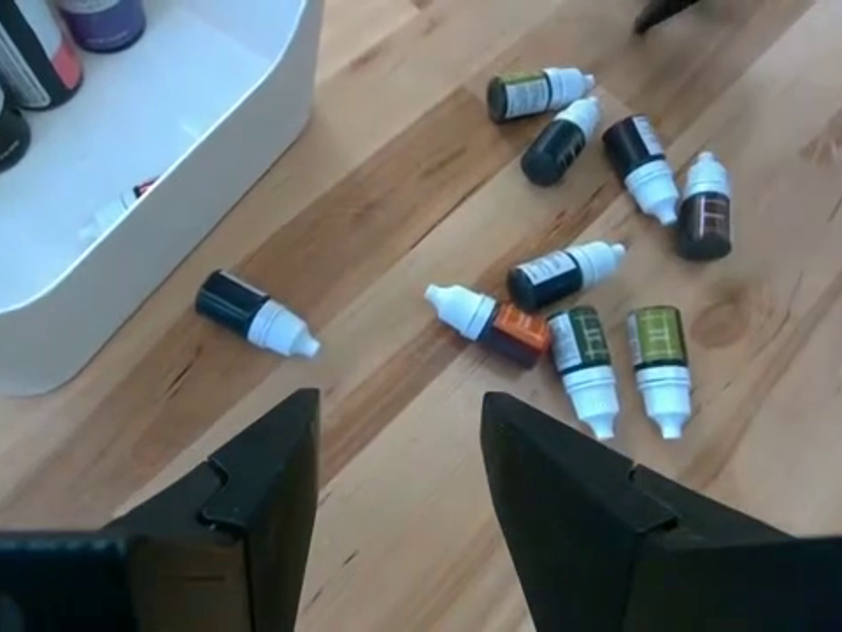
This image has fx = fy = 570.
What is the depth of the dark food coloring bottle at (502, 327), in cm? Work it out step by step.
Physical span ≈ 5.0 cm
Edge pixels: (427, 290), (546, 350)
Apparent span = √((546 - 427)² + (350 - 290)²) = 133 px
Depth = focal length × physical span / apparent span = 570 × 5.0 / 133 = 21.4 cm
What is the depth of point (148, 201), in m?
0.177
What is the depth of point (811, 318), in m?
0.238
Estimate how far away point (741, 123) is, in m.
0.270
